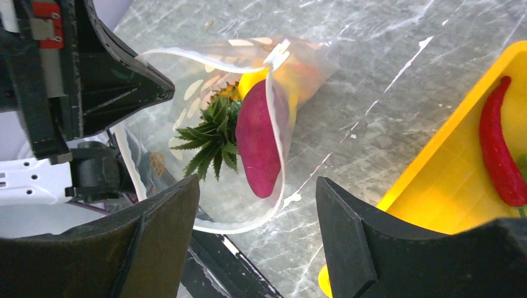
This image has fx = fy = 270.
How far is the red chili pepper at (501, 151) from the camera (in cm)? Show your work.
Physical size ≈ 14.1 cm
Endpoints: (492, 91), (509, 205)
Size in the image = √((509 - 492)² + (205 - 91)²) = 115 px
Distance = focal length × physical size / size in the image = 270 × 14.1 / 115 = 33.1 cm
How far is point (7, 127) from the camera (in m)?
0.565
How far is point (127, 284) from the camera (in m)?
0.072
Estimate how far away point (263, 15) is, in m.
0.457
